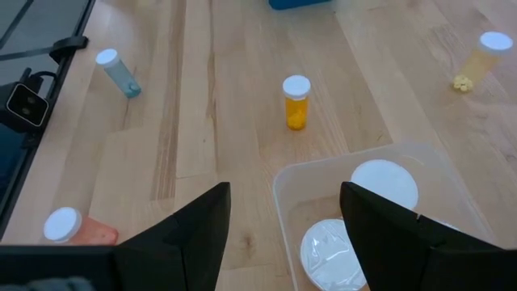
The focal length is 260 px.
Operator: quick one: in the image, would the white-capped amber pill bottle seen at (x=496, y=43) go down or up to get to the medicine bottle seen at (x=73, y=229)? Format: JSON
Robot: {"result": "down"}
Operator: Is the gripper located right or left of the white-capped amber pill bottle seen at (x=496, y=43) in the camera view? Format: JSON
Robot: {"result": "left"}
Operator: To open up space between the gripper and the medicine bottle seen at (x=73, y=229), which way should the gripper move sideways? Format: JSON
Robot: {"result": "right"}
Operator: If the camera-carrying gripper advances 40 centimetres, do the fingertips travel past the point even with the white-capped amber pill bottle seen at (x=496, y=43)? Format: JSON
Robot: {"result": true}
